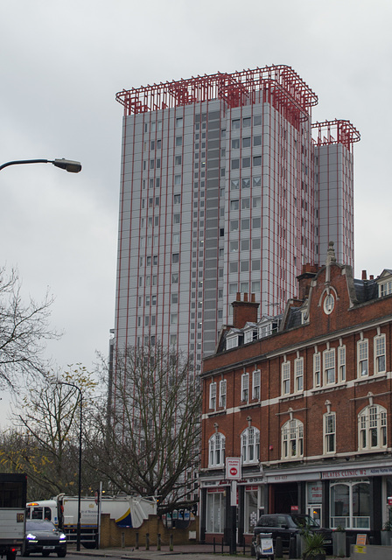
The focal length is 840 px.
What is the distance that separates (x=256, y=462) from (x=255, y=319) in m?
11.6

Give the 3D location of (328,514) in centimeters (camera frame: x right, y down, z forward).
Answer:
(645, 1138, 4106)

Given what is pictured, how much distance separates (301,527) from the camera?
35500 millimetres

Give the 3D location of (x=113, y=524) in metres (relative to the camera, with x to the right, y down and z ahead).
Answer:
(-4.98, 14.73, 50.84)

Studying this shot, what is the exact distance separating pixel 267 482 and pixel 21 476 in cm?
1854

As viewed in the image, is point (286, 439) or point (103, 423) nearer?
point (286, 439)

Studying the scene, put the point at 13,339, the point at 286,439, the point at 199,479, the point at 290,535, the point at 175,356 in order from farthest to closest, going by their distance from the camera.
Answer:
the point at 175,356
the point at 199,479
the point at 286,439
the point at 290,535
the point at 13,339

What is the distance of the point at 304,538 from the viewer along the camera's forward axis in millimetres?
30922

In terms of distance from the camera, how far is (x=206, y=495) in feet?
175

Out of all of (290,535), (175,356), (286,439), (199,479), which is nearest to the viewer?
(290,535)

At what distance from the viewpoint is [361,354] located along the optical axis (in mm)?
40125

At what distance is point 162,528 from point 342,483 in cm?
1606

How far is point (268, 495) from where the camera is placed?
46062mm

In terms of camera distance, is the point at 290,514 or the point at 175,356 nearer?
the point at 290,514

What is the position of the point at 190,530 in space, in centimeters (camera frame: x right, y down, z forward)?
(-37, 1618, 5450)

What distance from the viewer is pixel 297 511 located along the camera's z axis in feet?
142

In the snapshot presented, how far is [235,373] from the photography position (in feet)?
169

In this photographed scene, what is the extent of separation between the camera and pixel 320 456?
42062 mm

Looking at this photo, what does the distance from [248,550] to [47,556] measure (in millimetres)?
10068

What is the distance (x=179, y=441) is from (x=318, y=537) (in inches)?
1157

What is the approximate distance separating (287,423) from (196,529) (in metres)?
13.2

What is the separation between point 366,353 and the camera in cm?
3988

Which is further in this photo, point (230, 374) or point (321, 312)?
point (230, 374)
